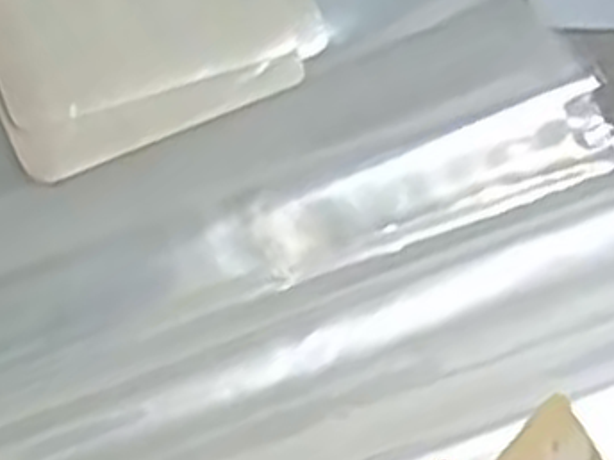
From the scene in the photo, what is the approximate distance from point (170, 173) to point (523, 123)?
0.151 m

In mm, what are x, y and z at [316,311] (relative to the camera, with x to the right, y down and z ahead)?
(4, 32, 489)

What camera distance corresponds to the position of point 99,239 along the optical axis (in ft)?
1.629

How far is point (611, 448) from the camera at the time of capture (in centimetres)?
46.6

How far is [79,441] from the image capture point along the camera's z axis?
46.1cm

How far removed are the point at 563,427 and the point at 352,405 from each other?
18.7 cm

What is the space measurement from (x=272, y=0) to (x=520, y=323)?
0.179m

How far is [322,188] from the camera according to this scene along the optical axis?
52.0cm

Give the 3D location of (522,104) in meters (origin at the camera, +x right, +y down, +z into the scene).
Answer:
(0.090, -0.053, 0.542)

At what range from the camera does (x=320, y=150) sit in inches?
20.81

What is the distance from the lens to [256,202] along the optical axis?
20.11 inches

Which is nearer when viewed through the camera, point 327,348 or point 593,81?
point 327,348

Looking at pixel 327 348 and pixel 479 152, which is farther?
pixel 479 152

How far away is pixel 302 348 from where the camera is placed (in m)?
0.480

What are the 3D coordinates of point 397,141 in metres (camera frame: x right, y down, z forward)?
(0.038, -0.037, 0.535)

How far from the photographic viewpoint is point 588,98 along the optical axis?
54.1 centimetres

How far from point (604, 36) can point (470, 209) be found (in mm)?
104

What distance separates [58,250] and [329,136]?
0.125m

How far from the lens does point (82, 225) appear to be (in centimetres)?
49.9

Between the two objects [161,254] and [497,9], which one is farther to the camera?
[497,9]

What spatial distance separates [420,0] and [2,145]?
0.196 metres
